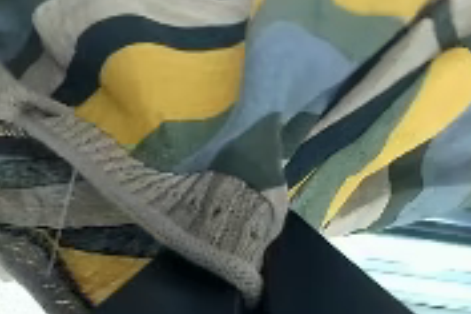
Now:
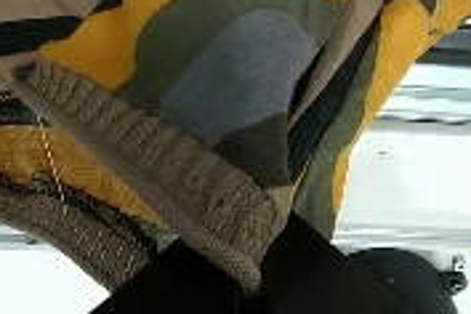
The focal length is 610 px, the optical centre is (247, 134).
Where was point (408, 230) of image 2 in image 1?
out of view
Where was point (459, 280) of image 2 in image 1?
out of view
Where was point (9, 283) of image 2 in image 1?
out of view
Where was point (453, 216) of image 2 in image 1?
out of view
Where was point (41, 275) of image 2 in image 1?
out of view
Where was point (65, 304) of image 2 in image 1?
out of view
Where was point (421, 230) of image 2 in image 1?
out of view
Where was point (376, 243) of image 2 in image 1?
out of view
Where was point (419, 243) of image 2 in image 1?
out of view
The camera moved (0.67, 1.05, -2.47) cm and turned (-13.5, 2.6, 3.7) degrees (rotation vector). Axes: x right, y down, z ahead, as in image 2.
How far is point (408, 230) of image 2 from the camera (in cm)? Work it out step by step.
Same point in image 1: out of view, so can't triangulate
Depth ≈ 43.1 cm
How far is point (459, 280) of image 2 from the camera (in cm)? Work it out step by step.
Same point in image 1: out of view, so can't triangulate
Depth ≈ 44.4 cm
